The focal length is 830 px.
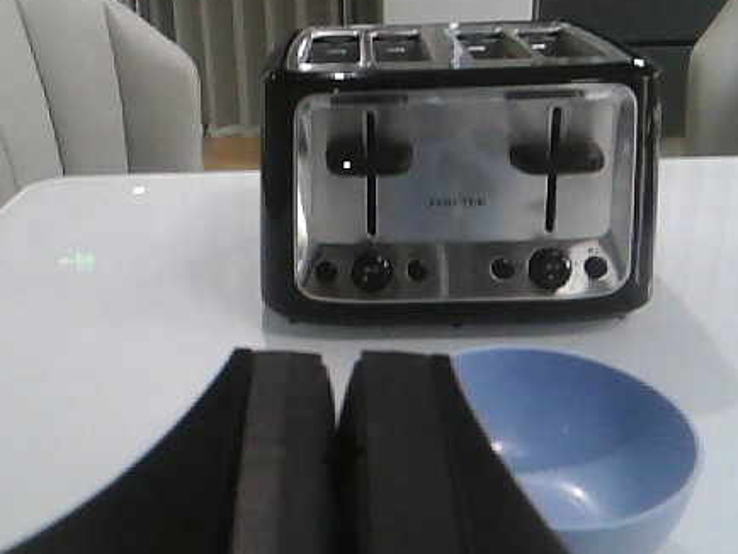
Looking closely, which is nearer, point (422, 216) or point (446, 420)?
point (446, 420)

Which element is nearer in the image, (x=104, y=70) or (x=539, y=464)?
(x=539, y=464)

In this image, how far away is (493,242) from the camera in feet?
1.805

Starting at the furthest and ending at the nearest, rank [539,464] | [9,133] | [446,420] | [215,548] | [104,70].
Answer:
[104,70] > [9,133] > [539,464] > [446,420] > [215,548]

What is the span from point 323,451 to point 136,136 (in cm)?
153.9

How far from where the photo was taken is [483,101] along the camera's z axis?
1.679ft

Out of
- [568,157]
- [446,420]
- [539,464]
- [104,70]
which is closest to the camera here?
[446,420]

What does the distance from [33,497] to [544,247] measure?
1.104 feet

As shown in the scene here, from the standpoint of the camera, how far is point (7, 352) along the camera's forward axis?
1.834 ft

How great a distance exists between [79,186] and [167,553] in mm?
899

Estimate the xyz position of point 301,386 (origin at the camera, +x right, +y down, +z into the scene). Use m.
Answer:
(-0.008, 0.014, 0.105)

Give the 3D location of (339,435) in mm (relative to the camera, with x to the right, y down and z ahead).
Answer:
(-4, 19, 102)

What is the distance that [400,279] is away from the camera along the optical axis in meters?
0.551

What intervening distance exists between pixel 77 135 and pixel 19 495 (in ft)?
3.877

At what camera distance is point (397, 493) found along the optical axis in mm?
84

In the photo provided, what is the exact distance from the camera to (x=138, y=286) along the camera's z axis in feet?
2.158

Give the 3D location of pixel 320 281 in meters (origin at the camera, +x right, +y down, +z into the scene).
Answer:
(-0.032, 0.003, 0.552)

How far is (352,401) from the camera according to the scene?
0.339ft

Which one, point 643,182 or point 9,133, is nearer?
point 643,182

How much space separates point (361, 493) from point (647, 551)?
0.929 ft

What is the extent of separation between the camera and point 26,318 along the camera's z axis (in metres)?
0.608

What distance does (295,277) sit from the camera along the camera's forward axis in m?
0.551

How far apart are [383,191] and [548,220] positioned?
0.358 ft
